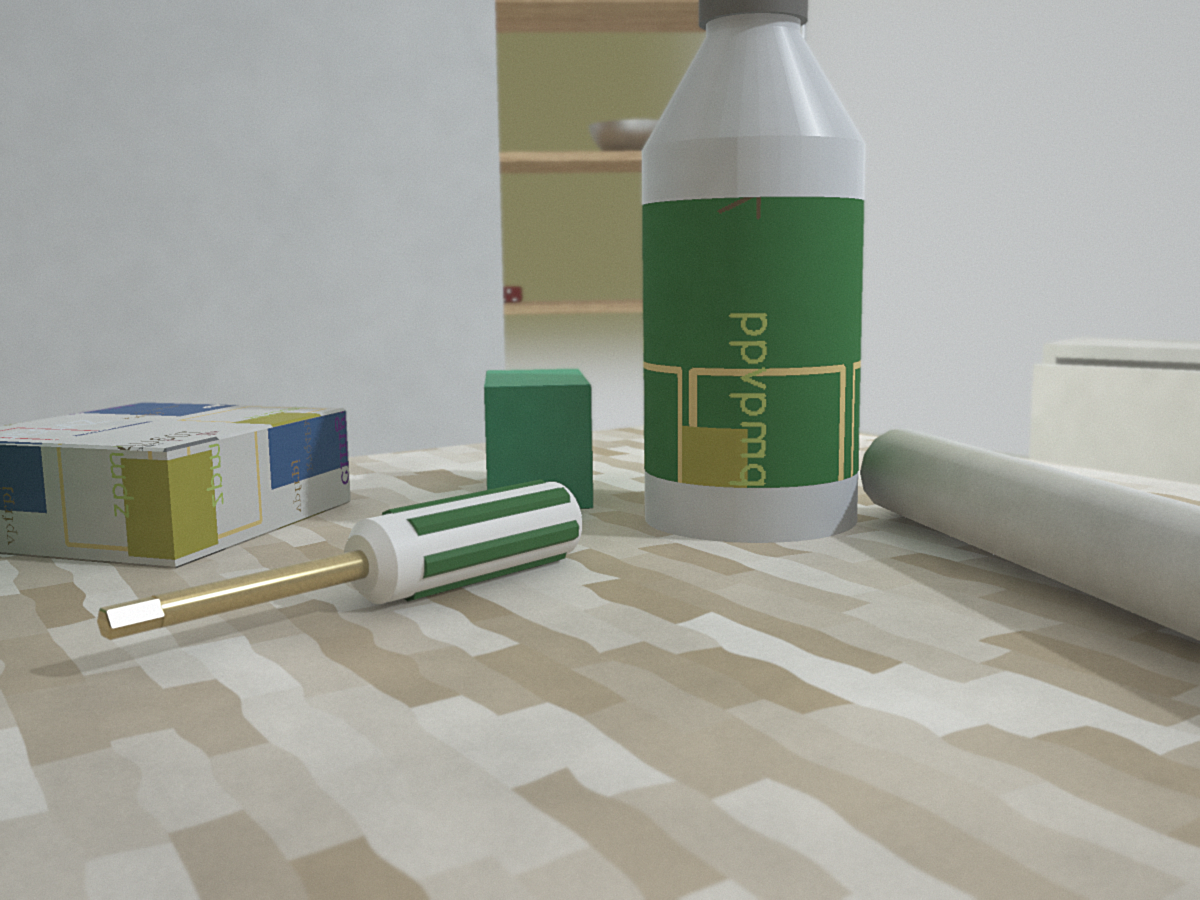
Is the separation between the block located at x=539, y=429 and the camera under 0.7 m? yes
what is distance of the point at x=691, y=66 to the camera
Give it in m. ~0.310 m
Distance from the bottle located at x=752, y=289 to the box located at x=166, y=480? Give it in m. ~0.156 m
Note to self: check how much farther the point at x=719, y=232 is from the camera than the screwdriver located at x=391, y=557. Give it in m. ~0.050 m
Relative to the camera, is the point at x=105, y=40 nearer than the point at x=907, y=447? no
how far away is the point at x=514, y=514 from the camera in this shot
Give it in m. ~0.270 m
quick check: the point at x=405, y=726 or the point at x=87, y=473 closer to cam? the point at x=405, y=726
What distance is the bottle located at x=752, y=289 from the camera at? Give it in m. ~0.294 m
